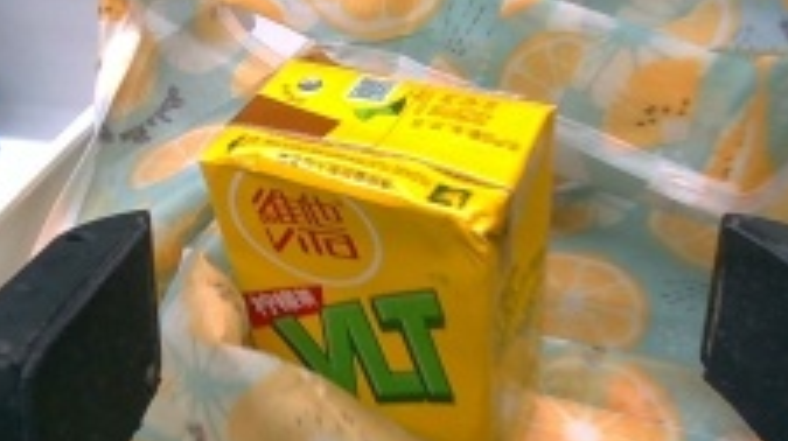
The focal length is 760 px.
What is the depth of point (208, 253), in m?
0.172
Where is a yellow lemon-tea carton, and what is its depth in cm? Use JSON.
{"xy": [376, 176], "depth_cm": 14.1}
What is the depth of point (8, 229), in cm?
19.6
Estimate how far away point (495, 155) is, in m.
0.142
